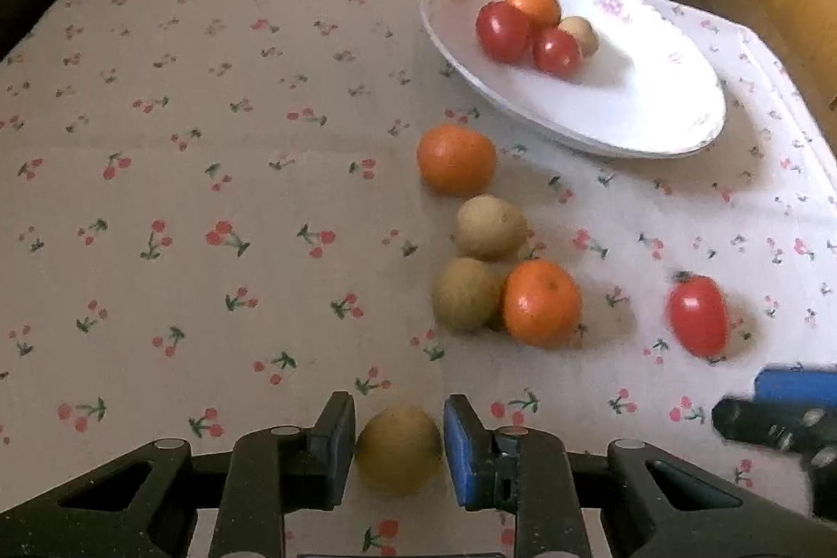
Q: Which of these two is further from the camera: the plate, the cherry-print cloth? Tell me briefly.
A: It would be the plate.
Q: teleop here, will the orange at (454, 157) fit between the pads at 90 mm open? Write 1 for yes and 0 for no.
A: 1
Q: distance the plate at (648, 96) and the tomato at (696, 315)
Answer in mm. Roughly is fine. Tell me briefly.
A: The distance is about 159 mm.
